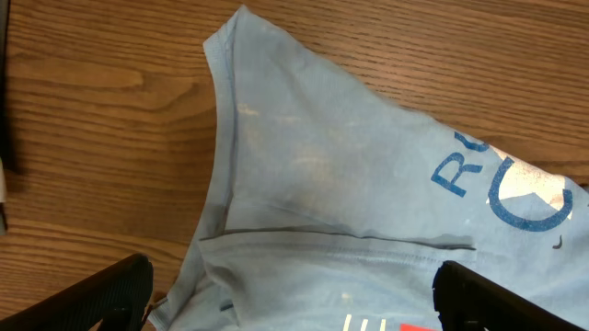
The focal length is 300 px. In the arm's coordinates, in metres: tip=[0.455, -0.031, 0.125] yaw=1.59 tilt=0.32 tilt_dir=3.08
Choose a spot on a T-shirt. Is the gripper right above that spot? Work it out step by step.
T-shirt: pixel (361, 194)
Going straight down, the gripper lands at: (290, 189)
Error right in the image ≈ 0.052 m
Error up in the image ≈ -0.002 m
Image right, in the arm's axes = (cos(yaw), sin(yaw)) = (cos(1.59), sin(1.59)) = (-0.019, 1.000)
Image up, in the arm's axes = (-sin(yaw), cos(yaw)) = (-1.000, -0.019)
Move = error right × image right + error up × image up = 0.052 × (-0.019, 1.000) + (-0.002) × (-1.000, -0.019) = (0.001, 0.052) m
New position = tip + move = (0.455, -0.031) + (0.001, 0.052) = (0.456, 0.021) m
Length of the move = √(0.001² + 0.052²) = 0.052 m
Lined up (within 0.02 m)? 0.052 ≥ 0.02, so no
